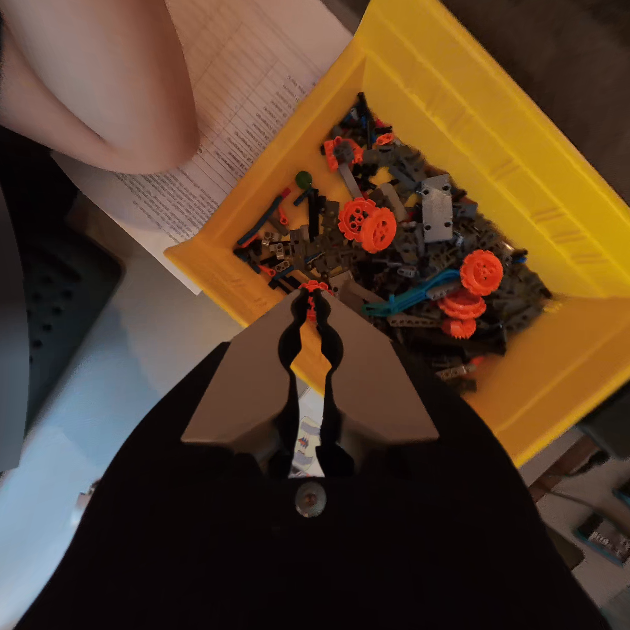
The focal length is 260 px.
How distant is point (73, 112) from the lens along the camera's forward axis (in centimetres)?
17.4

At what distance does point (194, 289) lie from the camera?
28.0 centimetres

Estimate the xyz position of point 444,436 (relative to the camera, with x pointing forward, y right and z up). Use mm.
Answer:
(65, 32, -30)

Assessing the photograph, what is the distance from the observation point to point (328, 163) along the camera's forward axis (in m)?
0.25

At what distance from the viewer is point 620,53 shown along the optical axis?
82.9 cm

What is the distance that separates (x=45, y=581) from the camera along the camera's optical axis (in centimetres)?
35.0

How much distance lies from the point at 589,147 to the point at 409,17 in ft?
3.83

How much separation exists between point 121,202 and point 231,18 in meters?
0.20

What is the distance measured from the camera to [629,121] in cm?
85.5

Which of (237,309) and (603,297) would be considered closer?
(237,309)

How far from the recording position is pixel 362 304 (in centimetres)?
25.1

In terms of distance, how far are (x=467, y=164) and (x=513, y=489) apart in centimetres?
23.5

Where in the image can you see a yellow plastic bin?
(477,112)

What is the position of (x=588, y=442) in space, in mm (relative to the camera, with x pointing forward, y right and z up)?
(288, 298, -139)

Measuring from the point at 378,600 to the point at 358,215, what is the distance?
0.816 ft

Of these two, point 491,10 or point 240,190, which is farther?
point 491,10

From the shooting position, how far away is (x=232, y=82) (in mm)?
248

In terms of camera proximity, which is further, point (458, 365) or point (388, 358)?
point (458, 365)

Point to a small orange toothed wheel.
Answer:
(311, 308)
